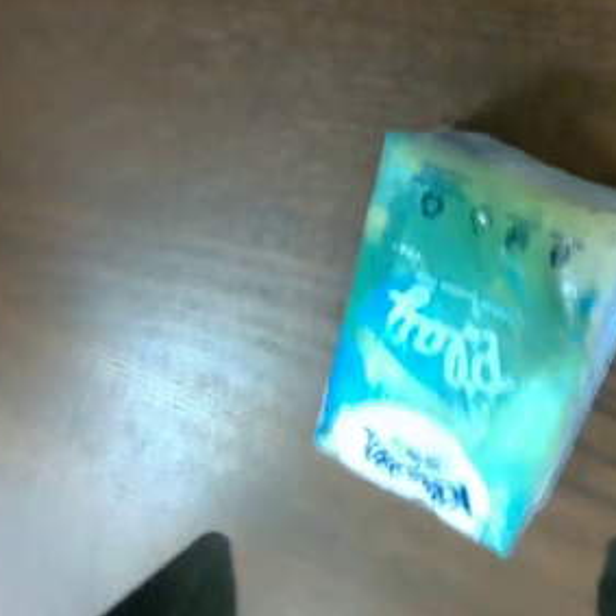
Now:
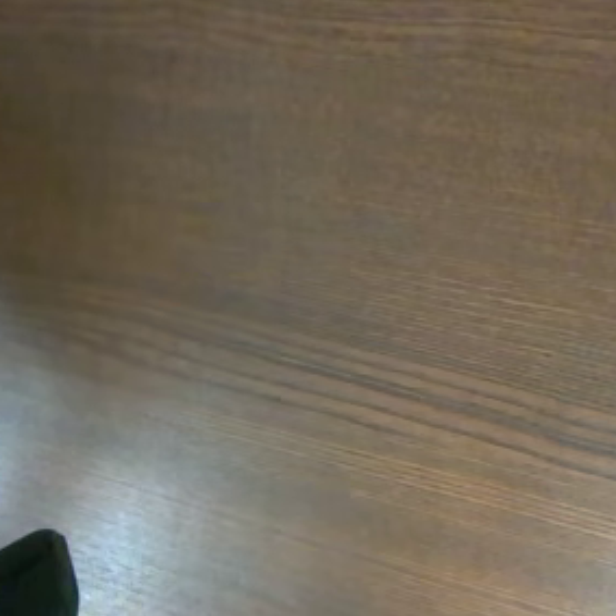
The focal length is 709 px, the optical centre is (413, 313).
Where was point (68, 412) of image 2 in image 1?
[346, 520]
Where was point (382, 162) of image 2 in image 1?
out of view
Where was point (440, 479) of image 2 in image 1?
out of view
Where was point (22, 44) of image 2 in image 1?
out of view
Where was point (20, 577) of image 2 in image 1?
on the gripper
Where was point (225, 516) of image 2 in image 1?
out of view
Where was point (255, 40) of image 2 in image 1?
out of view
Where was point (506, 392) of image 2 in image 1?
out of view
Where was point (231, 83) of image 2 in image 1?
out of view
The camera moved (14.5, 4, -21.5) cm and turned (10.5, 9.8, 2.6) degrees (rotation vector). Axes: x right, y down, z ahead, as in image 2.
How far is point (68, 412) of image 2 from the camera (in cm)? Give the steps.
Same point in image 1: (346, 520)
Lens distortion: small
With the camera's turn undone = (346, 520) rotated by (-10.5, -9.8, -2.6) degrees = (224, 687)
Disparity in y = 687 − 412 = 275 px
Pixels from centre = 687 − 313 = 374 px
Depth = (focal length × move down − pixels from centre × move ahead) / disparity = (709 × 4 − 374 × (-21.5)) / 275 = (2836 − (-8041)) / 275 = 10877 / 275 = 39.6 cm
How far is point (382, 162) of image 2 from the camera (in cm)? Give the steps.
Same point in image 1: out of view, so can't triangulate
Depth by eye ≈ 32.4 cm
